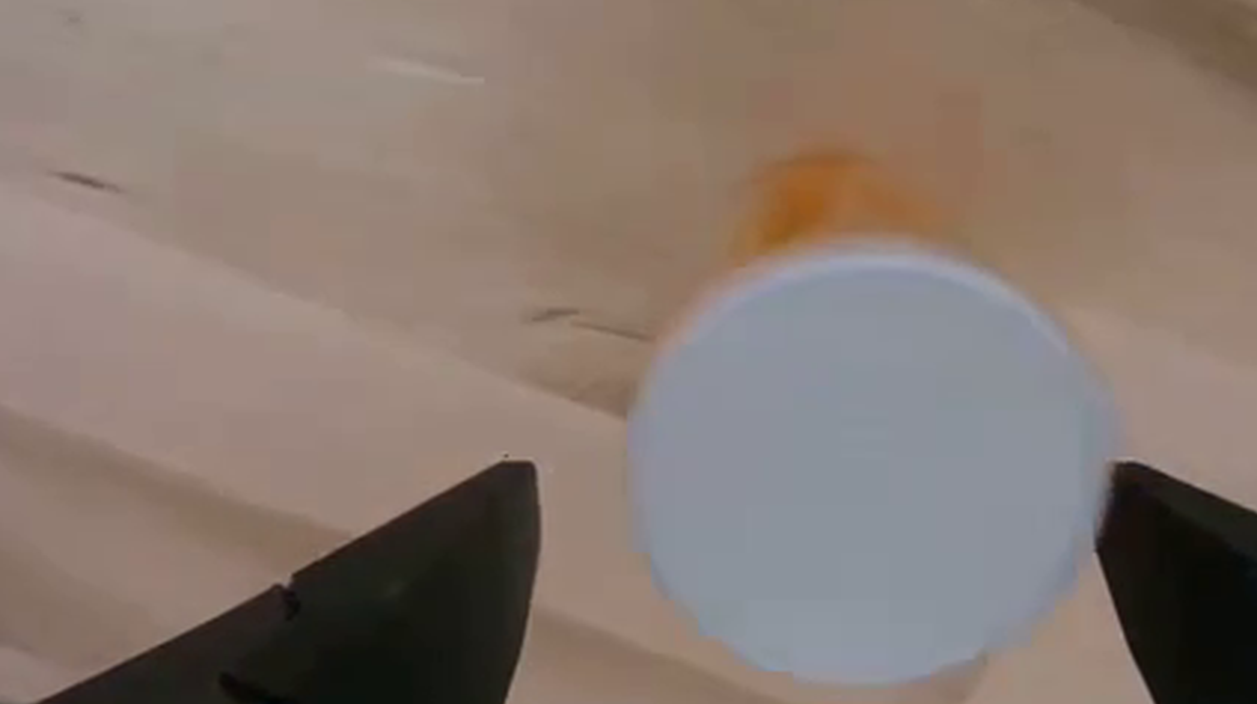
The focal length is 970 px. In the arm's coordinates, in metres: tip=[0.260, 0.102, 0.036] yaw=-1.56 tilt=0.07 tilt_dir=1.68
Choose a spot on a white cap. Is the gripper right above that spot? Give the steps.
White cap: pixel (869, 461)
Spot straight below the gripper: (832, 496)
Offset right in the image ≈ 0.002 m
Offset up in the image ≈ 0.015 m
Image right, in the arm's axes = (cos(yaw), sin(yaw)) = (cos(-1.56), sin(-1.56)) = (0.011, -1.000)
Image up, in the arm's axes = (-sin(yaw), cos(yaw)) = (1.000, 0.011)
Move = offset right × image right + offset up × image up = 0.002 × (0.011, -1.000) + 0.015 × (1.000, 0.011) = (0.015, -0.002) m
Target = tip + move = (0.260, 0.102) + (0.015, -0.002) = (0.275, 0.100) m
Distance to move = √(0.015² + (-0.002)²) = 0.015 m
Lined up (within 0.02 m)? 0.015 < 0.02, so yes
